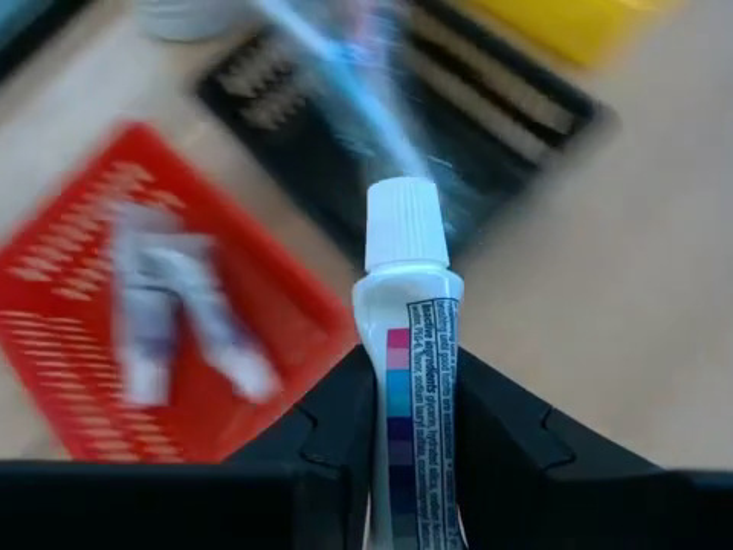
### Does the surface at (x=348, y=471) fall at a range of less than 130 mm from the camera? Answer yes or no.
Yes

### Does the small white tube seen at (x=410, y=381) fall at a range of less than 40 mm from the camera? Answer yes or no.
No

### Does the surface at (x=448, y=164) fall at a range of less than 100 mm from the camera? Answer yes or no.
No

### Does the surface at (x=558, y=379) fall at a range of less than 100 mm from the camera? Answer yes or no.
No

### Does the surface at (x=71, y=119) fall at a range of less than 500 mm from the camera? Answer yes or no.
Yes

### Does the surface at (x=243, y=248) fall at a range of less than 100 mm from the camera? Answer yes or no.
No

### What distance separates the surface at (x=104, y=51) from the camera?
About 328 mm

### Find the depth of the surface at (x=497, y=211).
About 236 mm

